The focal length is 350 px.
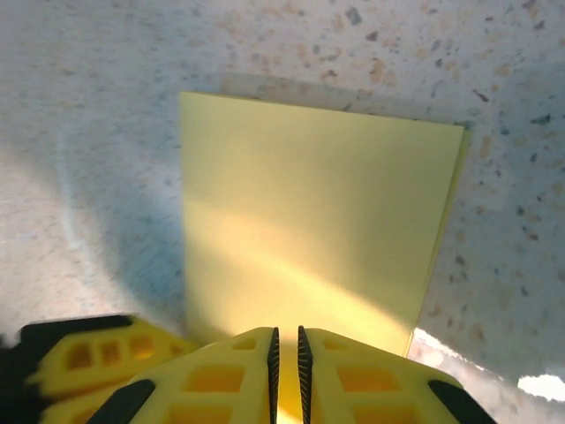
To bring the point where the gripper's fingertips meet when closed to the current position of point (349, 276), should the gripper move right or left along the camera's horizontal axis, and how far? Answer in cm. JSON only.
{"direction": "right", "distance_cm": 1.9}

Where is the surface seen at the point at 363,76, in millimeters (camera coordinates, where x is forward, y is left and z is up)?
(91, -21, 37)

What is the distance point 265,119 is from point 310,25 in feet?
0.100

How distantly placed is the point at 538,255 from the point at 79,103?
205mm

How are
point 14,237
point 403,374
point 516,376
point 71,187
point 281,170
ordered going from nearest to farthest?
point 403,374, point 516,376, point 281,170, point 71,187, point 14,237

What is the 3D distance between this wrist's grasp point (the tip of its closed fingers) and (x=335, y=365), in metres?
0.027

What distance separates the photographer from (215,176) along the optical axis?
131 millimetres

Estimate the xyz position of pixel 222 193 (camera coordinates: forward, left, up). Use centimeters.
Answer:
(13.1, 2.3, 0.9)

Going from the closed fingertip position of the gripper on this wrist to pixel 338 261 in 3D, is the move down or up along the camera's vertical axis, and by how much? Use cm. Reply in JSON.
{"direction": "up", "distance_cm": 2.0}

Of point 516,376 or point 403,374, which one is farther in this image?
point 516,376

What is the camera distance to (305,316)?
121 millimetres

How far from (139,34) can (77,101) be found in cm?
6.5

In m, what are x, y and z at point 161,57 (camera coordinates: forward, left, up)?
(0.135, 0.048, 0.062)

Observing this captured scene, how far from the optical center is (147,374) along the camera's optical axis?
0.212 ft

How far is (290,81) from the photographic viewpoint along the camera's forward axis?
0.341 feet

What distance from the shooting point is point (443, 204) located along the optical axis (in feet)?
0.283

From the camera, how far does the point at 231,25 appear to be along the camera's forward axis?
0.367ft

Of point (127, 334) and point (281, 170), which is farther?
point (127, 334)

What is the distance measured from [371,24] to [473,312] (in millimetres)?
78

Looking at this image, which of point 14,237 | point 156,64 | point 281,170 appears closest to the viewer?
point 281,170

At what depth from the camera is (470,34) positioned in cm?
7.5

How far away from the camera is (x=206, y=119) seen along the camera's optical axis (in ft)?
0.418

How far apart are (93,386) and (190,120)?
0.339 ft

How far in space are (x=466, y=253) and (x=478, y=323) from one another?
0.73 inches

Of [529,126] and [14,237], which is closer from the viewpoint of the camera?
[529,126]

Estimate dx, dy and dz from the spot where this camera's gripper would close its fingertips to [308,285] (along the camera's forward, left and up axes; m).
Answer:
(0.024, -0.007, 0.011)

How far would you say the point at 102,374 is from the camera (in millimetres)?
126
